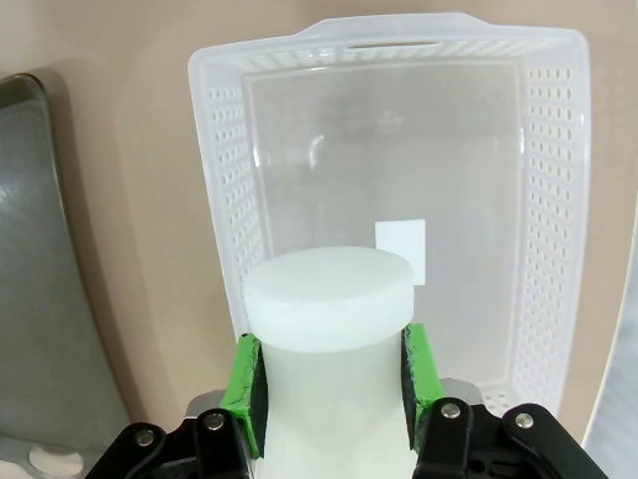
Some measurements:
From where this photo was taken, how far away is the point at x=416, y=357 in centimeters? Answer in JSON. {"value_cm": 12.7}
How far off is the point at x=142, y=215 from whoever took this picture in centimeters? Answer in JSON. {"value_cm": 31.9}
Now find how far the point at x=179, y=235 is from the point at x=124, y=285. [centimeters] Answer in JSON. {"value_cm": 6.9}
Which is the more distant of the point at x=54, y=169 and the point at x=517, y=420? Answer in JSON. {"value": "point at x=54, y=169"}
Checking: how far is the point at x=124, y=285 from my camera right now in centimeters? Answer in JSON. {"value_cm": 33.8}
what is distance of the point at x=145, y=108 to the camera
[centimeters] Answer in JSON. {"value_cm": 29.3}
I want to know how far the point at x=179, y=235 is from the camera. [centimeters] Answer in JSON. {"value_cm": 32.2}
